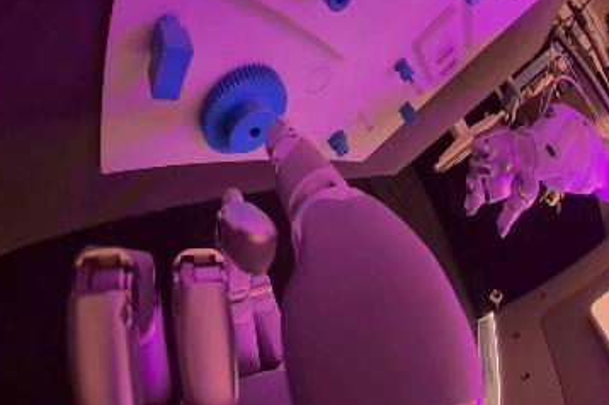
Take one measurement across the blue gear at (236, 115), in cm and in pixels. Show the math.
Real size ≈ 5.5 cm
Edges: (215, 148), (269, 68)
Size in pixels = √((269 - 215)² + (148 - 68)²) = 97 px
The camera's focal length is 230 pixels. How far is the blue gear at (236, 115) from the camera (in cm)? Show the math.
Distance = focal length × real size / size in pixels = 230 × 5.5 / 97 = 13.0 cm
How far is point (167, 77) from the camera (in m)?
0.074
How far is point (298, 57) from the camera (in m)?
0.134
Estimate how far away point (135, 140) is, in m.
0.117
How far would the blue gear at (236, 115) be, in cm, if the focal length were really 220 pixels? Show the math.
Distance = focal length × real size / size in pixels = 220 × 5.5 / 97 = 12.5 cm
